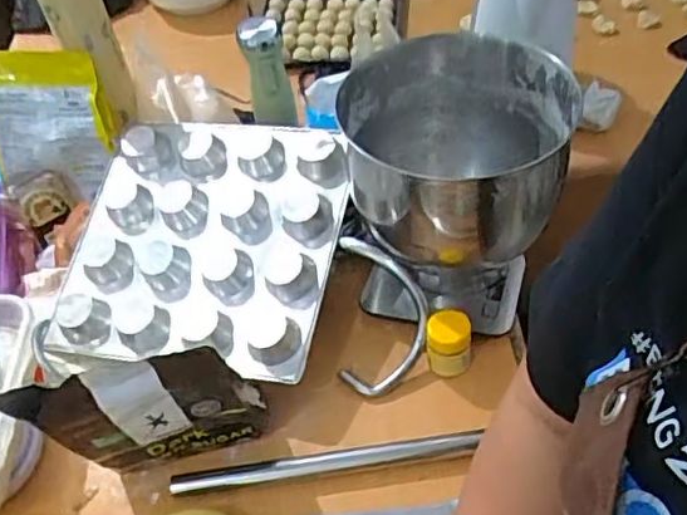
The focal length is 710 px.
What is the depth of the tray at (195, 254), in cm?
78.9
